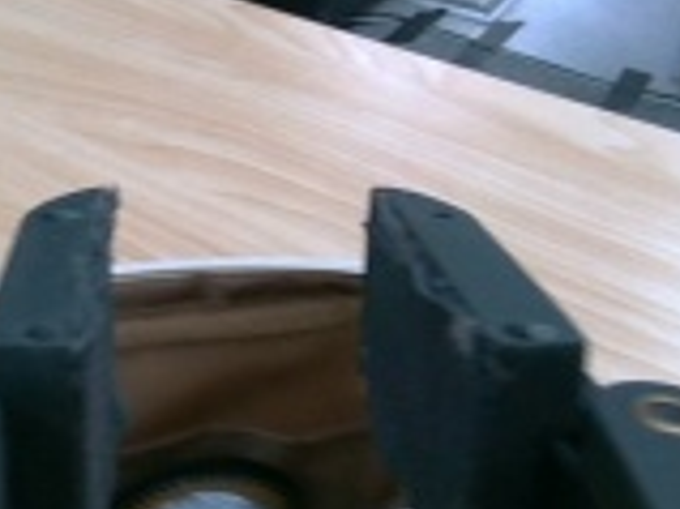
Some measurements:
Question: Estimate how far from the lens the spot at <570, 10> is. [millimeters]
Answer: Depth: 1785 mm.

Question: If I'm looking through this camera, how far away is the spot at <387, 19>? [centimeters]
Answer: Roughly 173.2 cm from the viewpoint.

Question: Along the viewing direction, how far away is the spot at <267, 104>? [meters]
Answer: I'd say 0.421 m.

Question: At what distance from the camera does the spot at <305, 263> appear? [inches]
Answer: It's about 7.6 in away.

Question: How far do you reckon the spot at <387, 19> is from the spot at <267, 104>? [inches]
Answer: Around 53.7 in, point to point.

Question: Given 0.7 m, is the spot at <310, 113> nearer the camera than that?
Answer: Yep

